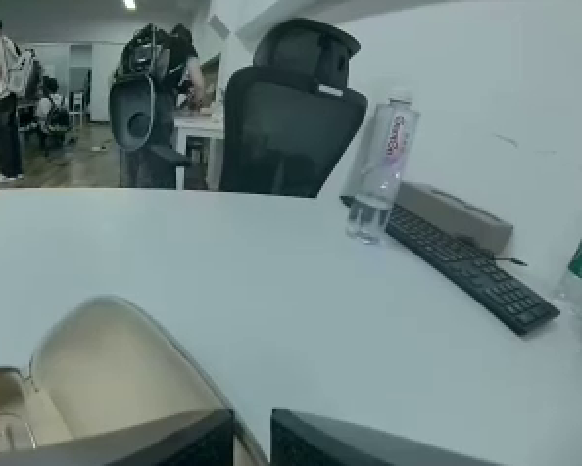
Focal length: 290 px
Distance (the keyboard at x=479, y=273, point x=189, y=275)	40.7 cm
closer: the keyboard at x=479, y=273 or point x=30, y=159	The keyboard at x=479, y=273
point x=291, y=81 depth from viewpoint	71.8 cm
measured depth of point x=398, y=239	49.9 cm
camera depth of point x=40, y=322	18.0 cm
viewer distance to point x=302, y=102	77.4 cm
